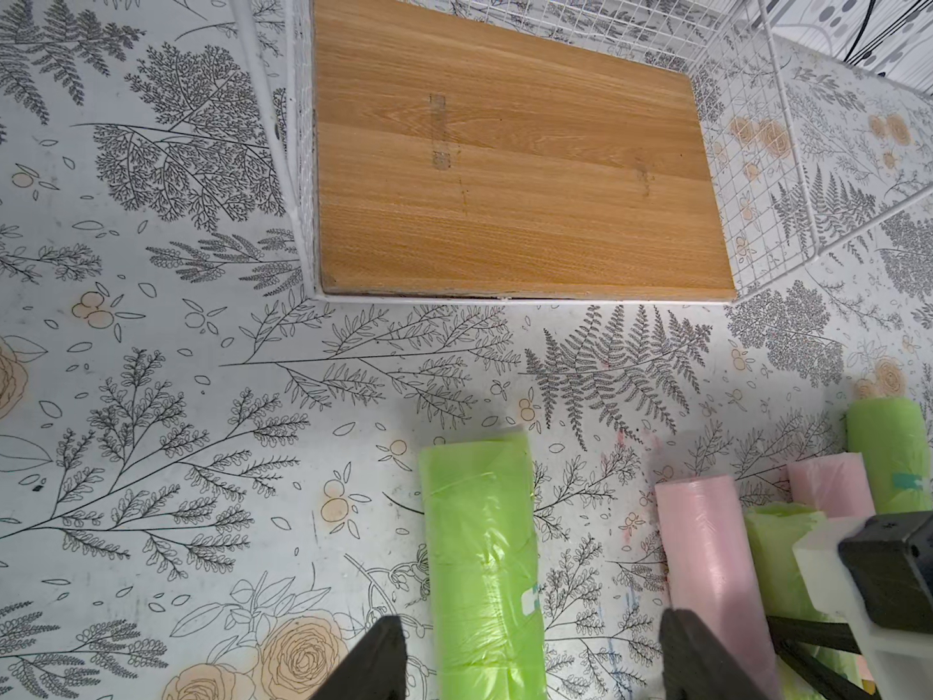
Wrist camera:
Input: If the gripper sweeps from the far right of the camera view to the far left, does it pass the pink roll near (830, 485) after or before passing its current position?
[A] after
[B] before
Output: [B]
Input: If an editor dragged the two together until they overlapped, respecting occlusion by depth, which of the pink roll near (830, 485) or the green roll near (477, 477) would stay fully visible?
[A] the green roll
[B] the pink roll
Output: [A]
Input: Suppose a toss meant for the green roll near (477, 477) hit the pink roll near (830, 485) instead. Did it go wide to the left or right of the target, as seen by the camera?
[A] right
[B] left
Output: [A]
